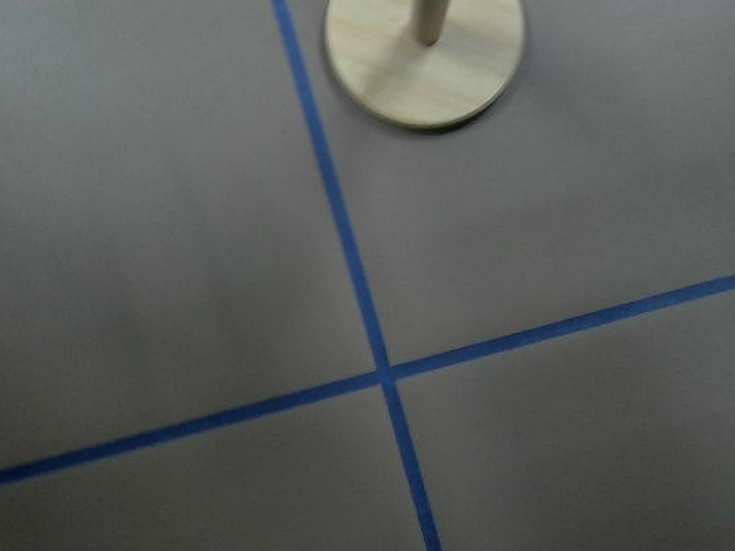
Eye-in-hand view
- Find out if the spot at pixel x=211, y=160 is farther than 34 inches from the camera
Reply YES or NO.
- NO
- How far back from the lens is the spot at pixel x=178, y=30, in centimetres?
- 41.3 centimetres
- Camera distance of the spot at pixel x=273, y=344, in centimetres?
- 41.1 centimetres
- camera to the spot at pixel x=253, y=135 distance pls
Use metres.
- 0.413 metres
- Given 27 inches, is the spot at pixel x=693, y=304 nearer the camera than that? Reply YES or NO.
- YES
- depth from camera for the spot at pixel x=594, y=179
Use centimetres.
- 41.1 centimetres
